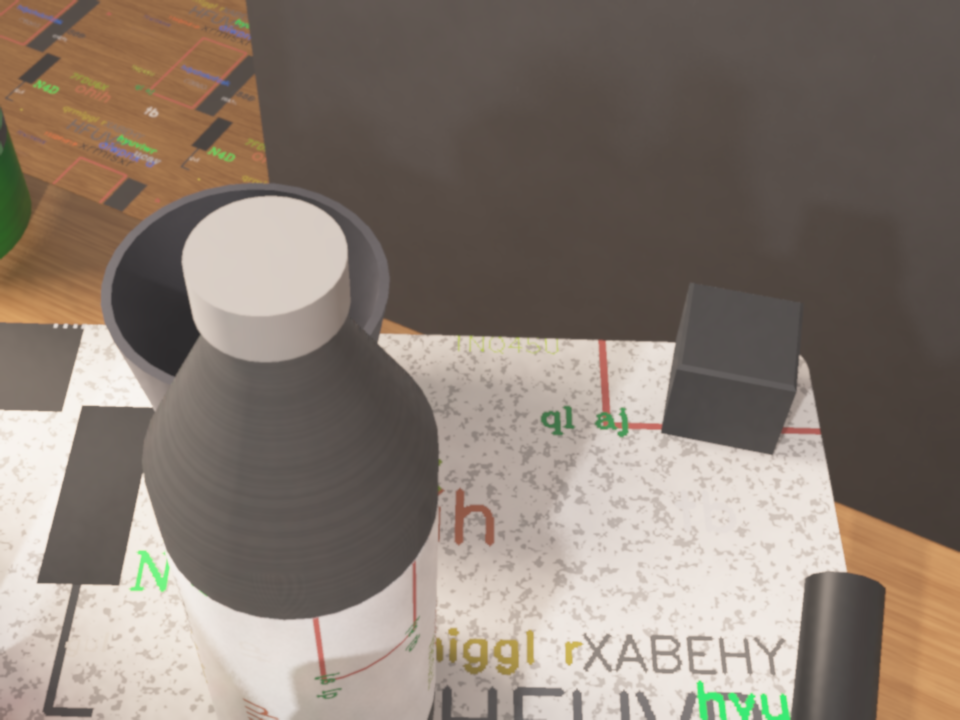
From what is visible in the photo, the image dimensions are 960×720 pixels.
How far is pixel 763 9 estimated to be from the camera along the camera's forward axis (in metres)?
0.709

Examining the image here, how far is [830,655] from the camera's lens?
0.332 m

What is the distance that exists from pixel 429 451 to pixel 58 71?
5.702ft

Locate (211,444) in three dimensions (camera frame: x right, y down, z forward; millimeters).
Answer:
(-53, 17, 253)

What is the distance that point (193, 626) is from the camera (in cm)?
30.7

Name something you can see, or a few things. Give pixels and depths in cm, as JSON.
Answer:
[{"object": "bottle", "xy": [296, 481], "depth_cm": 25.3}]

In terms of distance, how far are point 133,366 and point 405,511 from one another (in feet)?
0.448

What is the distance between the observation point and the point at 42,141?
1.757m

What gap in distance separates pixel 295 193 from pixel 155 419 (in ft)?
0.506

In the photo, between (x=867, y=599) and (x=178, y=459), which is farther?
(x=867, y=599)

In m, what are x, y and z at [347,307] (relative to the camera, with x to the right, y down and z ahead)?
(-0.025, -0.010, 0.242)

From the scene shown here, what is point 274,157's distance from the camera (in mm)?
998

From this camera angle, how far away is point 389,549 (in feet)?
0.893

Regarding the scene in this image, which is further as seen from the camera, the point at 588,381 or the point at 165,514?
the point at 588,381

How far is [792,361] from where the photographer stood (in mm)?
432

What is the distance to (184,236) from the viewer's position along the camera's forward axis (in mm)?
417

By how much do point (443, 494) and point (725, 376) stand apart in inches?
4.10

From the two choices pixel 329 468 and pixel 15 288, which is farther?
pixel 15 288
